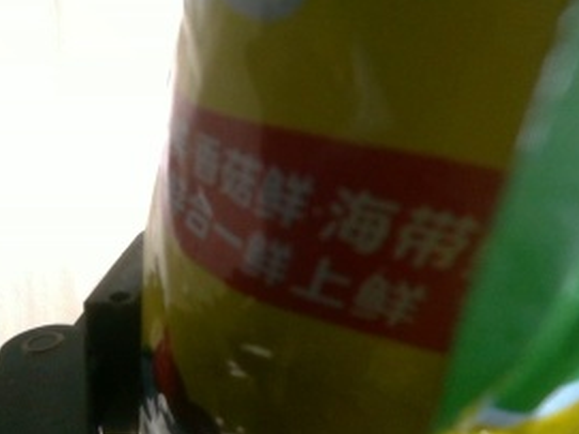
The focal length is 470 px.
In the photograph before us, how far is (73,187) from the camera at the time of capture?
0.205m

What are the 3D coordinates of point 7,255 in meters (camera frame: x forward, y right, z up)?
(0.168, -0.105, -0.014)

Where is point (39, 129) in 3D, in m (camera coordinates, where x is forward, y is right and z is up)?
(0.187, -0.103, 0.036)

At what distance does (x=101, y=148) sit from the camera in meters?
0.226

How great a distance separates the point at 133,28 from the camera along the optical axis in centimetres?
26.1

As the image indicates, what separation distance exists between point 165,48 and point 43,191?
0.481 ft

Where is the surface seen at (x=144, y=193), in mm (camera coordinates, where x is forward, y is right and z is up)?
(259, -82, 13)

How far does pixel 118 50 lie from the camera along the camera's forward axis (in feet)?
0.809

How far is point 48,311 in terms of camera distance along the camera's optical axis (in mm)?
184

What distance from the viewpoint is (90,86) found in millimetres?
222

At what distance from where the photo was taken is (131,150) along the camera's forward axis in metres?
0.250

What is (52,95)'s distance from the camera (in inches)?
7.73

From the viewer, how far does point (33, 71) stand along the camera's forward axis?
18.7cm
